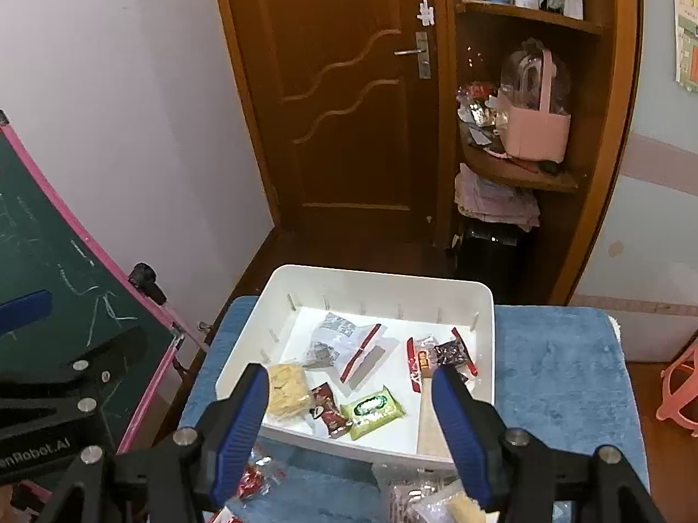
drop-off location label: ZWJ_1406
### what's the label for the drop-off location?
ZWJ_1406

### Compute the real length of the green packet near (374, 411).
About 0.063 m.

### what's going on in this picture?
a white tray of small packaged items sits on a blue cloth in a room, with black and blue robot gripper parts reaching in and a brown door and corner shelf behind.

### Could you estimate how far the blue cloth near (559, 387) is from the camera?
Estimated at 0.388 m.

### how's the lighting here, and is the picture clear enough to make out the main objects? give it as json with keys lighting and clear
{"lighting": "bright indoor light", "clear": true}

